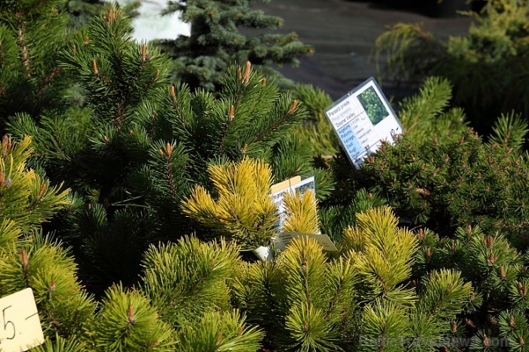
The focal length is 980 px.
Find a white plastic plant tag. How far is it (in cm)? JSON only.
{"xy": [363, 121], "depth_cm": 163.7}
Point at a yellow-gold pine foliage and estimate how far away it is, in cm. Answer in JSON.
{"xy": [236, 202], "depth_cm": 116.4}
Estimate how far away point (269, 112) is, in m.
1.31
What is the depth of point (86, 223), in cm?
132.2
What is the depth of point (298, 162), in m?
1.36
